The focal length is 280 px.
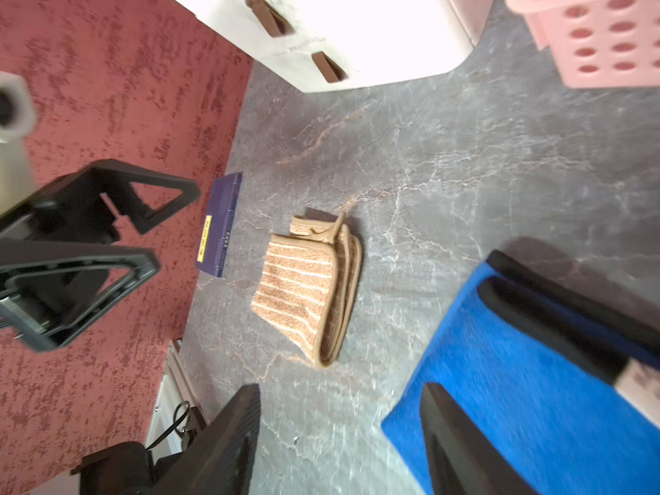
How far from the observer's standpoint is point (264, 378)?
0.364 m

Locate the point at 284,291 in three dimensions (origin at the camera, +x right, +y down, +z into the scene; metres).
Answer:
(-0.054, 0.047, 0.329)

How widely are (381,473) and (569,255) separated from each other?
0.202m

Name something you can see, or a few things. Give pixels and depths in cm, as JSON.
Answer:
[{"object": "tan striped cloth", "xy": [301, 282], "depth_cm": 31.3}]

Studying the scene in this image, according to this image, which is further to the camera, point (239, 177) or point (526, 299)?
point (239, 177)

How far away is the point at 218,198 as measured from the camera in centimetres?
57.3

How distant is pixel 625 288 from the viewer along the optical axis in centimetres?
14.2

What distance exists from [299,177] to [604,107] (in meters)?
0.305

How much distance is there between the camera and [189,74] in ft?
1.848

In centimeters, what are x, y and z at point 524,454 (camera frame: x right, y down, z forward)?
(10.7, 10.7, 15.2)

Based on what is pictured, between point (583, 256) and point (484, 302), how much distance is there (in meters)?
0.059

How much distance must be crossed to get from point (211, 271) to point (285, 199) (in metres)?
0.229

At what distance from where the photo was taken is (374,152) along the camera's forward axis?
29.0 cm

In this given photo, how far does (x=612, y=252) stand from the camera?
147mm

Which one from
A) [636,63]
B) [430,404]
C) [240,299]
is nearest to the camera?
[430,404]

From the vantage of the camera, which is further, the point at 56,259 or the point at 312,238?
the point at 312,238

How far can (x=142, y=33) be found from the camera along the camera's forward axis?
1.655ft

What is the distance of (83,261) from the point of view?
17.2 centimetres
